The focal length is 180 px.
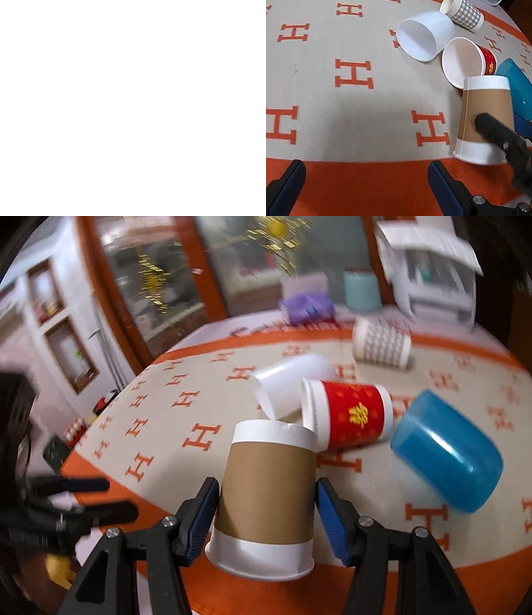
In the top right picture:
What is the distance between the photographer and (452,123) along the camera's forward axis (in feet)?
0.734

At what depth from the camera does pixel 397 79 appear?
22.7 centimetres

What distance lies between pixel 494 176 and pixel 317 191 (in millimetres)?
221

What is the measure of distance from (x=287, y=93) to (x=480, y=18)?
0.390 meters

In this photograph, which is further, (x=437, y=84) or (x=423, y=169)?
(x=437, y=84)

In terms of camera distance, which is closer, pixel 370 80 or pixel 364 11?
pixel 370 80

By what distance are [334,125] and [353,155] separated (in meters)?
0.037

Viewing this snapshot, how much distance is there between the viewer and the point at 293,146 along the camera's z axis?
0.148m

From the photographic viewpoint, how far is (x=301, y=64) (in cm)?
19.1

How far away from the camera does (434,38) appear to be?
0.214m

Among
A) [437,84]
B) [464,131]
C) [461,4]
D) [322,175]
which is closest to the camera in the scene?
[322,175]

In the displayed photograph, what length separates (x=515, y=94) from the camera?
0.839 ft

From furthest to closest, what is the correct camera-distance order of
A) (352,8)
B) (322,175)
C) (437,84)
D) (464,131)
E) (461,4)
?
(461,4), (352,8), (437,84), (464,131), (322,175)

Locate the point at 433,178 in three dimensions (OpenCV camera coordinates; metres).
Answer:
(0.024, 0.045, 0.109)

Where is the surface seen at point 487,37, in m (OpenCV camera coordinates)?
(0.237, -0.181, 0.397)

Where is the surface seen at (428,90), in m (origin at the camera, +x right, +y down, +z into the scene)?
(0.039, -0.023, 0.235)

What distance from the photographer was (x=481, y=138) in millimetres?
153

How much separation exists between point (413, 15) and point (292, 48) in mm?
233

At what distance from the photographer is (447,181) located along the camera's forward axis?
0.302 ft

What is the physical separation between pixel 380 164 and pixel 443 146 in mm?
79

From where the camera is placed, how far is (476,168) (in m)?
0.207

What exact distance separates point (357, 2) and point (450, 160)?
1.003 ft

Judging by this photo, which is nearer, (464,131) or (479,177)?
(464,131)
